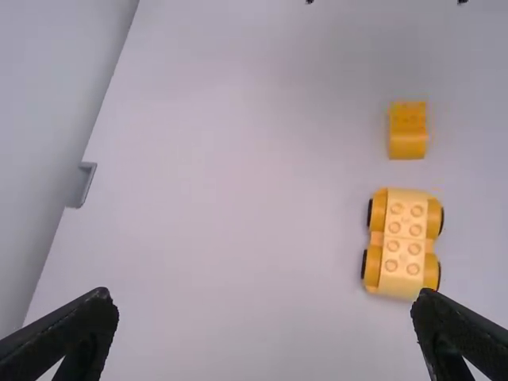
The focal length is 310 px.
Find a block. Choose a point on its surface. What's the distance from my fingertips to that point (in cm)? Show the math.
Where the fingertips would meet: at (262, 305), depth ~ 9.5 cm
Block: at (409, 131), depth ~ 29.2 cm
Ahead = object depth - fingertip depth = 29.2 - 9.5 = 19.7 cm
Right of the fingertips ~ 14.0 cm
Down from the fingertips ~ -9.3 cm
Straight-line distance = sqrt(ahead**2 + right**2 + down**2) = sqrt(19.7**2 + 14.0**2 + (-9.3)**2) = 25.9 cm
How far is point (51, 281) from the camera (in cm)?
38.0
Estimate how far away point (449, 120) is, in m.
0.308
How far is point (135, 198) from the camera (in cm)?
38.4
